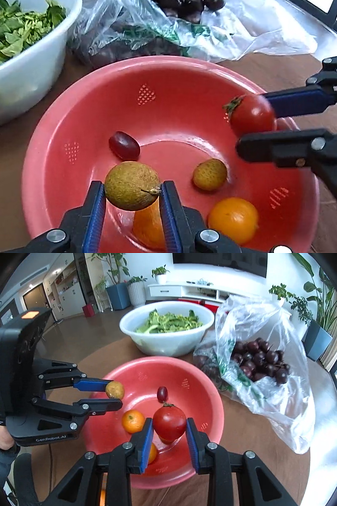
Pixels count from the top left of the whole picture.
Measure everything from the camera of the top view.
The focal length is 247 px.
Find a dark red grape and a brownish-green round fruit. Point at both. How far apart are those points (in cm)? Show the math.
Dark red grape: at (124, 145), depth ≈ 19.8 cm
Brownish-green round fruit: at (132, 186), depth ≈ 11.1 cm
Gap across the image ≈ 1.4 cm
Depth gap = 19.8 − 11.1 = 8.7 cm
Straight-line distance = √(gap across the image² + depth gap²) = √(1.4² + 8.7²) = 8.8 cm
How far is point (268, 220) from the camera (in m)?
0.15
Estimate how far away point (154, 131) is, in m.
0.22
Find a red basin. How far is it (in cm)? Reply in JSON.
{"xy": [68, 174], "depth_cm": 16.4}
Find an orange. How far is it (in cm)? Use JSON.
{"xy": [233, 220], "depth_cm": 14.5}
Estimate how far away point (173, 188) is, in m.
0.11
